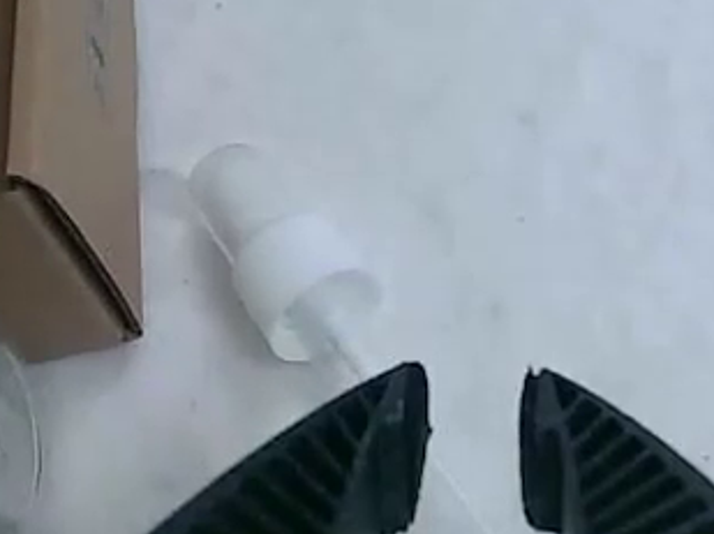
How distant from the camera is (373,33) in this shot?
24.9 centimetres

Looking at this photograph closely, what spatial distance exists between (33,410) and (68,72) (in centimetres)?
6.3

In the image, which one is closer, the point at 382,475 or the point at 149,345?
the point at 382,475

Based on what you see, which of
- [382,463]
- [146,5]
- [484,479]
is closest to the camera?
[382,463]

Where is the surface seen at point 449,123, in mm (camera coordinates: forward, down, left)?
(233, -32, -21)

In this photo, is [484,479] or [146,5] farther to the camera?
[146,5]

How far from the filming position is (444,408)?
7.76 inches

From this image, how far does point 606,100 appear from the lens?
0.761ft

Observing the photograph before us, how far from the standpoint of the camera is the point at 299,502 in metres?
0.110

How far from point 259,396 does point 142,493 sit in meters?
0.027

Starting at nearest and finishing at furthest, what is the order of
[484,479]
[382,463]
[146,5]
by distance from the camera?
[382,463], [484,479], [146,5]

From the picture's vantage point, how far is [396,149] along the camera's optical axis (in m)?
0.231

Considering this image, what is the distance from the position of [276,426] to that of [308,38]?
0.322 feet

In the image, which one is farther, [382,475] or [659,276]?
[659,276]

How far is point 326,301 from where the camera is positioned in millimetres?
201

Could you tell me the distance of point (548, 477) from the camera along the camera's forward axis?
12.2 cm

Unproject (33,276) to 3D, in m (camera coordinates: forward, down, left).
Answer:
(0.187, 0.002, 0.055)

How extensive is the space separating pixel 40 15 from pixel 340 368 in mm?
84

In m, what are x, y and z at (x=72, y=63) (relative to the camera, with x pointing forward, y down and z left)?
(0.205, -0.038, 0.053)

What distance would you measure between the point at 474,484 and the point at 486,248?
2.00 inches

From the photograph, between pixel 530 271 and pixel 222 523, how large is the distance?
0.117m

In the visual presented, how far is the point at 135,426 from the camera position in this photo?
0.671 feet

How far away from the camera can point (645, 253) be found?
8.26 inches
